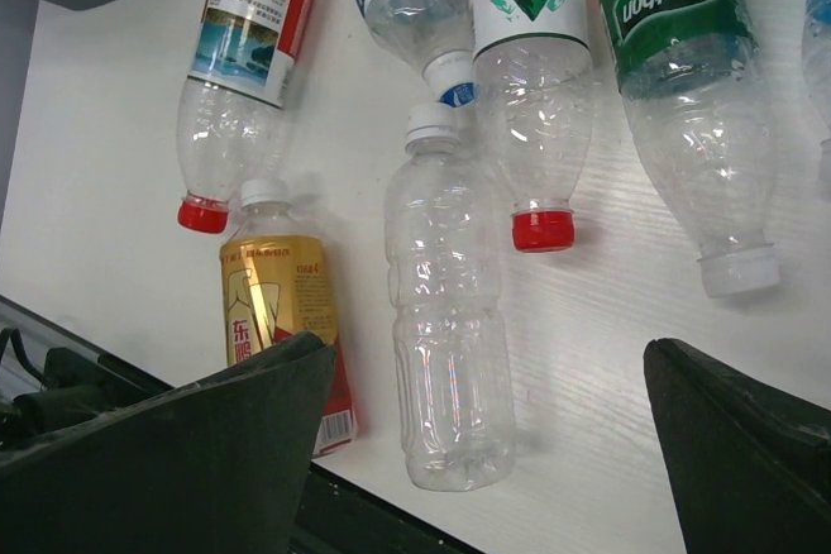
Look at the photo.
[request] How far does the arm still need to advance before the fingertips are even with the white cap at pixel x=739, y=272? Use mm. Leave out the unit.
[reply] 74
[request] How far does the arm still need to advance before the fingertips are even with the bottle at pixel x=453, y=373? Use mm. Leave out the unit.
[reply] 61
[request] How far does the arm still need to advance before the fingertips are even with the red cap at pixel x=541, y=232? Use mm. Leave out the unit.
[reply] 114
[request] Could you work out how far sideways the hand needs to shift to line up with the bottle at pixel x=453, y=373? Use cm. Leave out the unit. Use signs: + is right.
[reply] -1.9
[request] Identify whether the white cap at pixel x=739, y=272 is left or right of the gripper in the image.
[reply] right
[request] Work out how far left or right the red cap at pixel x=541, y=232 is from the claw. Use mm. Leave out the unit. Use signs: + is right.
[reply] 26
